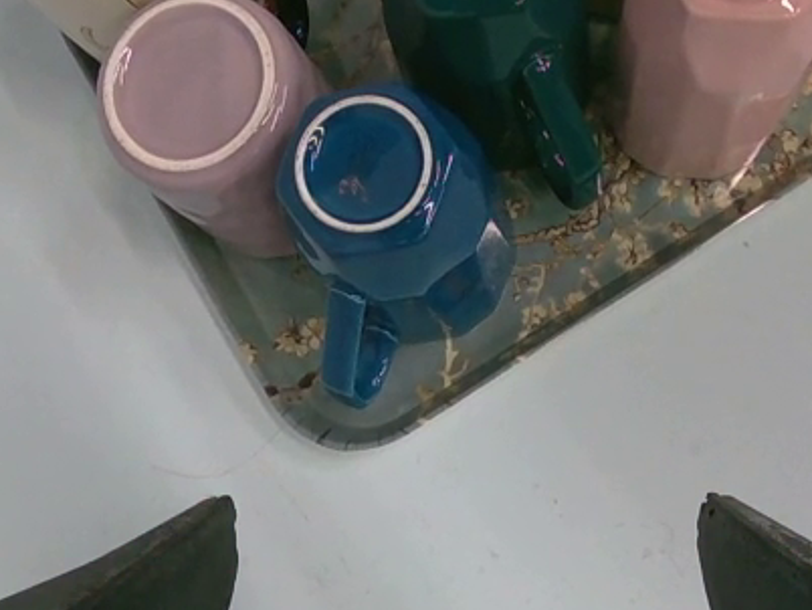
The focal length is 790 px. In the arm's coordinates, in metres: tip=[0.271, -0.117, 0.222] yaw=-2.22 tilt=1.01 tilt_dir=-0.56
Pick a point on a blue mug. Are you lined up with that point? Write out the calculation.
Blue mug: pixel (384, 184)
Spot straight below the gripper: (537, 513)
Gap right in the image ≈ -0.040 m
Gap up in the image ≈ 0.108 m
Image right, in the arm's axes = (cos(yaw), sin(yaw)) = (cos(-2.22), sin(-2.22)) = (-0.605, -0.797)
Image up, in the arm's axes = (-sin(yaw), cos(yaw)) = (0.797, -0.605)
Move = gap right · image right + gap up · image up = -0.040 · (-0.605, -0.797) + 0.108 · (0.797, -0.605) = (0.110, -0.033) m
Target = tip + move = (0.271, -0.117) + (0.110, -0.033) = (0.381, -0.150) m
Length of the move = √(0.110² + (-0.033)²) = 0.115 m
Lined up (within 0.02 m)? 0.115 ≥ 0.02, so no
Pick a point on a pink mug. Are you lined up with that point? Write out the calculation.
Pink mug: pixel (732, 13)
Spot straight below the gripper: (537, 513)
Gap right in the image ≈ 0.073 m
Gap up in the image ≈ 0.160 m
Image right, in the arm's axes = (cos(yaw), sin(yaw)) = (cos(-2.22), sin(-2.22)) = (-0.605, -0.797)
Image up, in the arm's axes = (-sin(yaw), cos(yaw)) = (0.797, -0.605)
Move = gap right · image right + gap up · image up = 0.073 · (-0.605, -0.797) + 0.160 · (0.797, -0.605) = (0.083, -0.155) m
Target = tip + move = (0.271, -0.117) + (0.083, -0.155) = (0.354, -0.272) m
Length of the move = √(0.083² + (-0.155)²) = 0.176 m
Lined up (within 0.02 m)? 0.176 ≥ 0.02, so no
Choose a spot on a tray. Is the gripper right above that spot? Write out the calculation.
Tray: pixel (578, 261)
Spot straight below the gripper: (537, 513)
Gap right in the image ≈ 0.021 m
Gap up in the image ≈ 0.114 m
Image right, in the arm's axes = (cos(yaw), sin(yaw)) = (cos(-2.22), sin(-2.22)) = (-0.605, -0.797)
Image up, in the arm's axes = (-sin(yaw), cos(yaw)) = (0.797, -0.605)
Move = gap right · image right + gap up · image up = 0.021 · (-0.605, -0.797) + 0.114 · (0.797, -0.605) = (0.078, -0.086) m
Target = tip + move = (0.271, -0.117) + (0.078, -0.086) = (0.349, -0.203) m
Length of the move = √(0.078² + (-0.086)²) = 0.116 m
Lined up (within 0.02 m)? 0.116 ≥ 0.02, so no
